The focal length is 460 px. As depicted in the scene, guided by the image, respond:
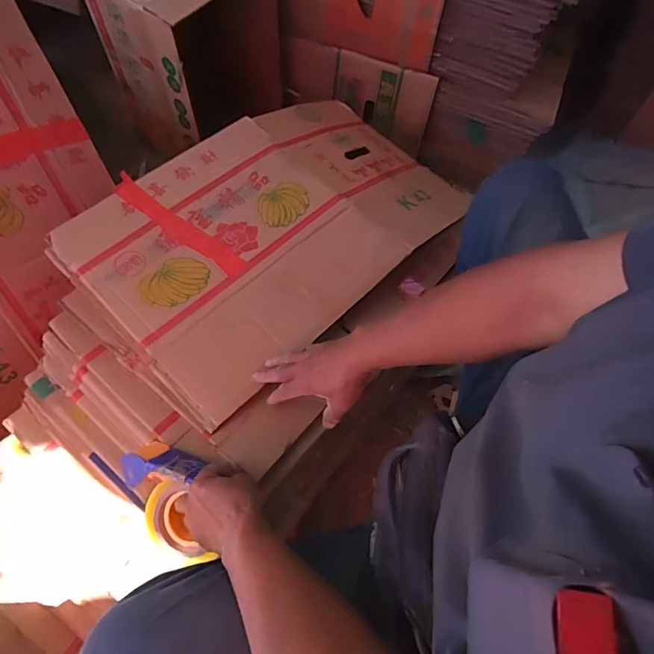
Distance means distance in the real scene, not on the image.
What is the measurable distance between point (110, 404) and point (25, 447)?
16.1cm

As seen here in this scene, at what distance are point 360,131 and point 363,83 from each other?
33.2 cm

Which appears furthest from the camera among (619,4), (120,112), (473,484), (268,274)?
(120,112)

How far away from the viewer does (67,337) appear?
68.1 centimetres

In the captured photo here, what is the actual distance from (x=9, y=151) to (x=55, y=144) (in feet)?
0.231

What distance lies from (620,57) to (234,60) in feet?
3.685

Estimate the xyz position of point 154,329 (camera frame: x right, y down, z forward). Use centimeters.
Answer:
(-24.9, 0.4, 66.5)

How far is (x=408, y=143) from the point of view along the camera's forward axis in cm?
123.2

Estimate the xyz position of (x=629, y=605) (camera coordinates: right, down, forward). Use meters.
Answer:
(0.115, 0.106, 0.175)

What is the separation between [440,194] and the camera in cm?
92.8

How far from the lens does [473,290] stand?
39.6 centimetres

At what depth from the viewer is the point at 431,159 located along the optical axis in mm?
1458

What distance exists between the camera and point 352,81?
1.238 m

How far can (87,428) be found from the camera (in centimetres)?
66.6

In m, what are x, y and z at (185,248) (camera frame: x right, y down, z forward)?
(-0.223, -0.123, 0.723)

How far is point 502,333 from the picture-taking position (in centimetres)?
40.1

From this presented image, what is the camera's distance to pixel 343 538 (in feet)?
2.765

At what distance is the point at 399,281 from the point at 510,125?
25.85 inches

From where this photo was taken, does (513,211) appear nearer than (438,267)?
Yes

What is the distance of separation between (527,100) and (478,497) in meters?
1.142

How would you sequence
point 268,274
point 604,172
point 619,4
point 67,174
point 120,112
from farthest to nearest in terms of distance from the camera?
1. point 604,172
2. point 120,112
3. point 619,4
4. point 67,174
5. point 268,274

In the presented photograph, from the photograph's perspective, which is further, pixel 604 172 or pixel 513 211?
pixel 604 172

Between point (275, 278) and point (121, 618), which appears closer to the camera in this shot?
point (121, 618)
